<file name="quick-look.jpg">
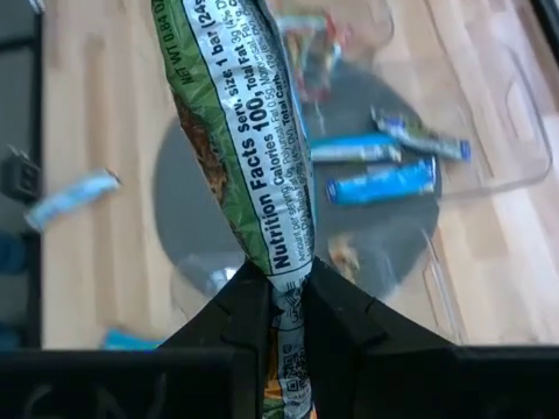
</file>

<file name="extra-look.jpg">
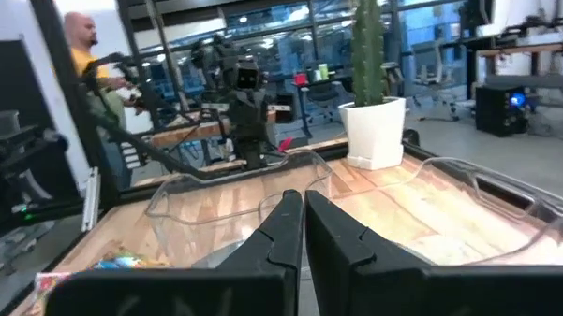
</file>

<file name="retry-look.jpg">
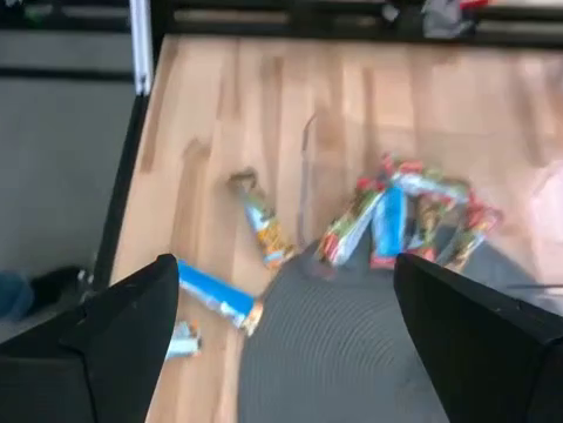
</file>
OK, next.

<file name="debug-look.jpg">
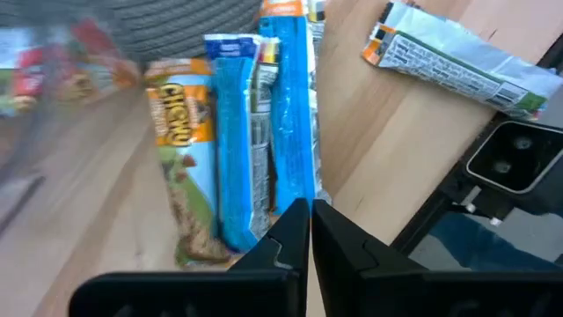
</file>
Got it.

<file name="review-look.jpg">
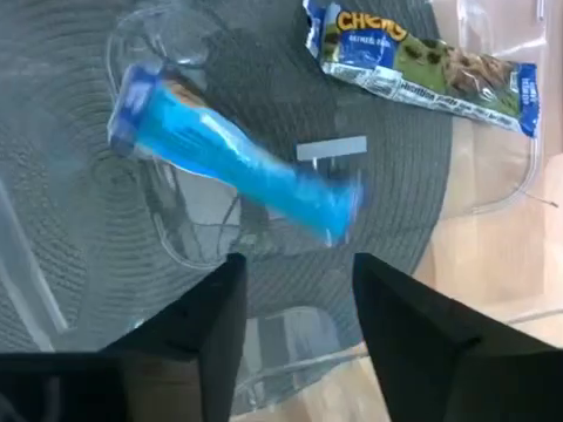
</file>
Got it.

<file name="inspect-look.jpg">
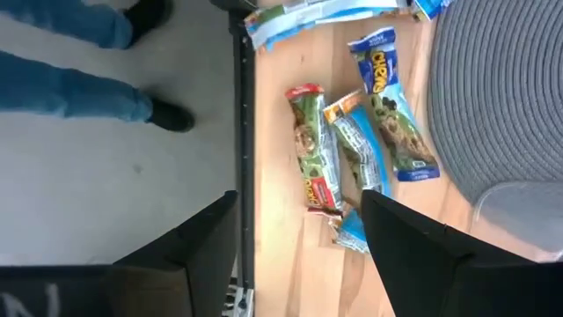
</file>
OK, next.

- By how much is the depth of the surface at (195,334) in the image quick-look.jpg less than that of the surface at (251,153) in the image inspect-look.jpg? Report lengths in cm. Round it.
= 23
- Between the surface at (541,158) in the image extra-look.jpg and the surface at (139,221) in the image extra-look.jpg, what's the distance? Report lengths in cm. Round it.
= 300
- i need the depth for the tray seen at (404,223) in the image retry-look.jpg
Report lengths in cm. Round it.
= 45
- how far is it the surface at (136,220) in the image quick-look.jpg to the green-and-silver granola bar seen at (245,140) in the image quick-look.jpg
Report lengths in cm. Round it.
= 45
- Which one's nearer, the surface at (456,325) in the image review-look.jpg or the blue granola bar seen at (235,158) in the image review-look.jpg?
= surface at (456,325) in the image review-look.jpg
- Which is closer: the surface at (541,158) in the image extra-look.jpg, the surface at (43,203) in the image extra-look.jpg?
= surface at (43,203) in the image extra-look.jpg
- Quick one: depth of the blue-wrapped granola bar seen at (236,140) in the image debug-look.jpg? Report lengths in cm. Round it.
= 14
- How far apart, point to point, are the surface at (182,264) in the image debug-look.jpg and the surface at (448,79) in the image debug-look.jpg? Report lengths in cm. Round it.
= 19
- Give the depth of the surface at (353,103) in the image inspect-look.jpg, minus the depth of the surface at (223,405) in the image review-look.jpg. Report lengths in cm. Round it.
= 18
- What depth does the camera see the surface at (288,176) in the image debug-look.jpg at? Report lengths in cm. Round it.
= 15
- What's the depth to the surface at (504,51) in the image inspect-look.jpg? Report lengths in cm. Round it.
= 23
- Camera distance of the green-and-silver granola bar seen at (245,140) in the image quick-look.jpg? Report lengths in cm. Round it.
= 8
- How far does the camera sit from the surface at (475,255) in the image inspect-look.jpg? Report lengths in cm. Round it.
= 6
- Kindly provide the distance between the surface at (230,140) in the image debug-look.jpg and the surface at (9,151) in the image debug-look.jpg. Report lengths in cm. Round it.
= 11
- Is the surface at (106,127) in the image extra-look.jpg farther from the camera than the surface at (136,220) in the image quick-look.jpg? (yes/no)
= yes
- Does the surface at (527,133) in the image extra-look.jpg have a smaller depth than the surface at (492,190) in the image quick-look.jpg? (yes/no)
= no
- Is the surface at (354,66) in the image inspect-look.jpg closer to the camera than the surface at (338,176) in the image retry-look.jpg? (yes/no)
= yes
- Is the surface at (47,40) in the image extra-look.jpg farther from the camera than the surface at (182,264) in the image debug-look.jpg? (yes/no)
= yes
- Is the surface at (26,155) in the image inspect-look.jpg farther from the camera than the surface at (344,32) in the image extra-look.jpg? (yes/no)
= no
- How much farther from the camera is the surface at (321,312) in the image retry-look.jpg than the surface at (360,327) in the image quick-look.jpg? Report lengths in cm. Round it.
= 36
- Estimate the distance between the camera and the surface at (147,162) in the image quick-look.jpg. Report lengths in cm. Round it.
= 51
